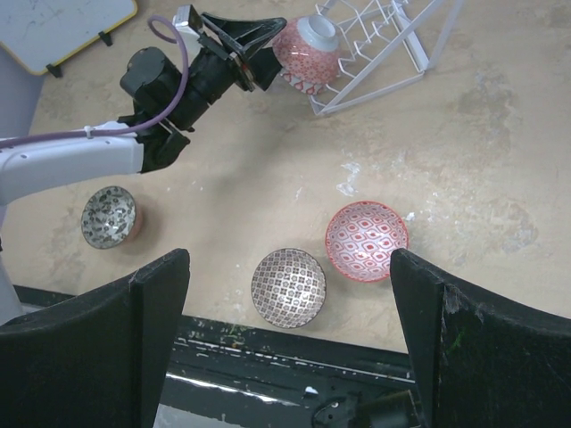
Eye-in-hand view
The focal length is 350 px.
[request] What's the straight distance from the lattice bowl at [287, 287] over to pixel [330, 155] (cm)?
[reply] 23.7
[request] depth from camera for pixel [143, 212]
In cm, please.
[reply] 67.8
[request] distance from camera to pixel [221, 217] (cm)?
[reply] 63.3
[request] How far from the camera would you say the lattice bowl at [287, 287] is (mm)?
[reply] 531
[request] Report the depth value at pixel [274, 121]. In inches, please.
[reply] 25.5
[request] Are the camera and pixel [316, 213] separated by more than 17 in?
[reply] Yep.
